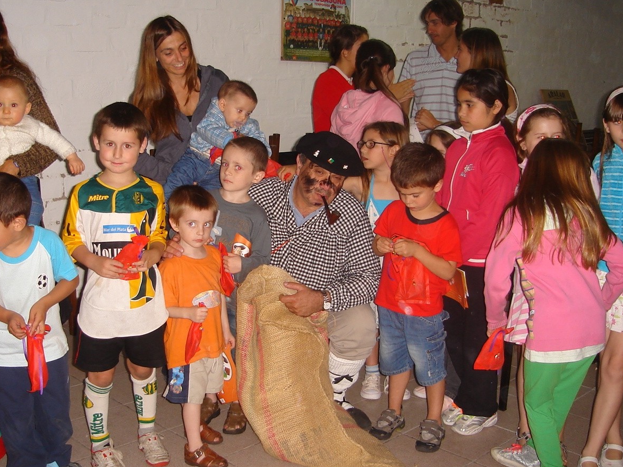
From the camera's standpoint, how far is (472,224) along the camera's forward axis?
2.85m

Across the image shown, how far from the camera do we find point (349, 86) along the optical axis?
4148mm

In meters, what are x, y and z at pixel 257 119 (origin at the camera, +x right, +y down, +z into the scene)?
(-0.42, -0.89, 4.95)

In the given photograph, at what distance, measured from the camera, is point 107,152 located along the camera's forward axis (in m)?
2.39

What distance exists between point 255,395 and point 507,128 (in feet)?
5.34

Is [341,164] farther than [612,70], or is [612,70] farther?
[612,70]

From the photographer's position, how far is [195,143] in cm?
307

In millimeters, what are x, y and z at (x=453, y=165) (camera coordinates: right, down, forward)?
(638, -305, 2935)

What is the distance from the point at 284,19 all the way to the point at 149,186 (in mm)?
2871

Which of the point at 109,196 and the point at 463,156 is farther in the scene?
the point at 463,156

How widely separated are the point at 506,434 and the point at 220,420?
1.32 m

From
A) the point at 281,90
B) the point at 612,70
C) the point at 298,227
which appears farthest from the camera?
the point at 612,70

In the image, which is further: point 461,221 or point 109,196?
point 461,221

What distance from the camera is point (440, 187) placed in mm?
2783

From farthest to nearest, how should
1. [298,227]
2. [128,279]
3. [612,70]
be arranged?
[612,70] > [298,227] > [128,279]

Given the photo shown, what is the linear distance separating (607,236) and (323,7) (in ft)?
11.6

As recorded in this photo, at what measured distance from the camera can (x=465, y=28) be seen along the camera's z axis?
682 cm

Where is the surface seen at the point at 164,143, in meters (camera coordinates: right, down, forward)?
(-0.72, -0.44, 3.10)

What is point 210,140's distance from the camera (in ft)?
9.98

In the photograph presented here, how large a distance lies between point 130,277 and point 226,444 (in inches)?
37.0

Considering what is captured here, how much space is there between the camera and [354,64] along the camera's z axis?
419 cm

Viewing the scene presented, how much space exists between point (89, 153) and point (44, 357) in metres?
2.16

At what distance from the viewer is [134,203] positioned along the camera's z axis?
7.90 feet
